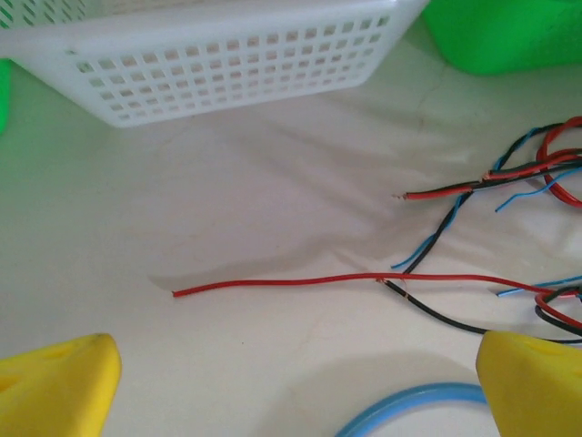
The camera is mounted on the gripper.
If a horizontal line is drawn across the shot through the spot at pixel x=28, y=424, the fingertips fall above it.
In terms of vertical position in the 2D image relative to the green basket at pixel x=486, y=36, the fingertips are further down.
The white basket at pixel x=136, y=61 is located 15.1 cm from the end effector's fingertips.
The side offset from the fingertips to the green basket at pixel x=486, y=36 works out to 12.9 cm to the right.
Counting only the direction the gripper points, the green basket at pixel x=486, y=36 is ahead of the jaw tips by 20.1 cm.
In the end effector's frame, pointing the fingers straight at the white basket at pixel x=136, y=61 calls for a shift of 7.5 cm to the left and 6.6 cm up.
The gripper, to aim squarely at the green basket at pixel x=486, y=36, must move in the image up.
